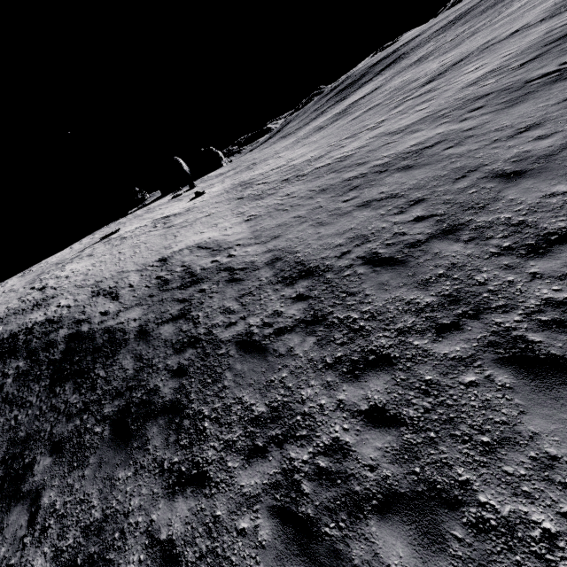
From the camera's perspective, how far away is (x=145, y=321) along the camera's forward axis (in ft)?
38.7

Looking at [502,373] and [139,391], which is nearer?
[502,373]

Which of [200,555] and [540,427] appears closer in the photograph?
[540,427]

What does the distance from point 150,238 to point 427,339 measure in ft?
73.6

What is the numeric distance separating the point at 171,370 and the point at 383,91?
4059 centimetres

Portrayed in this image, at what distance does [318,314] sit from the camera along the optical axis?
724 centimetres

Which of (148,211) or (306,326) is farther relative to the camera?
(148,211)

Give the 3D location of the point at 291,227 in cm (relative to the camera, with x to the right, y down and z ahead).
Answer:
(37, -248, 1251)

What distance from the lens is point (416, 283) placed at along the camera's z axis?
632 centimetres

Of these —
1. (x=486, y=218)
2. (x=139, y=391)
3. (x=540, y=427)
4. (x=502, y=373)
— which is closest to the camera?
(x=540, y=427)

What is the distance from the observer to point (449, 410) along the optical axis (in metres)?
4.12

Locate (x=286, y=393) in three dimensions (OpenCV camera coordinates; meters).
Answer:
(0.06, 2.28, 5.86)

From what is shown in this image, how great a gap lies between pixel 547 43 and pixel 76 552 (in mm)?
25832

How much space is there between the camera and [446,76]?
21.0 meters

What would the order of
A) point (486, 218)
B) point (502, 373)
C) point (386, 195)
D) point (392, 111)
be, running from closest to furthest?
point (502, 373) → point (486, 218) → point (386, 195) → point (392, 111)

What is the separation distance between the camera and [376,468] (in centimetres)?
406

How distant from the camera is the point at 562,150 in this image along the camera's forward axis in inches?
282

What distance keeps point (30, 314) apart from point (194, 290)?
13.3 m

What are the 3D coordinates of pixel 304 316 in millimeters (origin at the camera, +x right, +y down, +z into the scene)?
(547, 873, 7449)

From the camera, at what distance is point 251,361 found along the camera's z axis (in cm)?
709

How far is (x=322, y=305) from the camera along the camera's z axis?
293 inches

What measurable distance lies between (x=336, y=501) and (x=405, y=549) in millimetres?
969

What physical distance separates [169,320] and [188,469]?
6.23 metres
